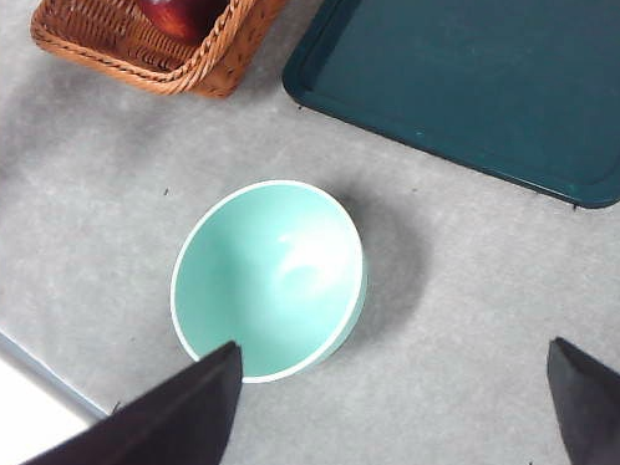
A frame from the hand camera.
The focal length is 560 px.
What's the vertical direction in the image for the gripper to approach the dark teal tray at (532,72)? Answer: up
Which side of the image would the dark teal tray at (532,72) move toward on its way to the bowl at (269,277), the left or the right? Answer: left
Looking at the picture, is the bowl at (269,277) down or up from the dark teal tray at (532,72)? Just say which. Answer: down
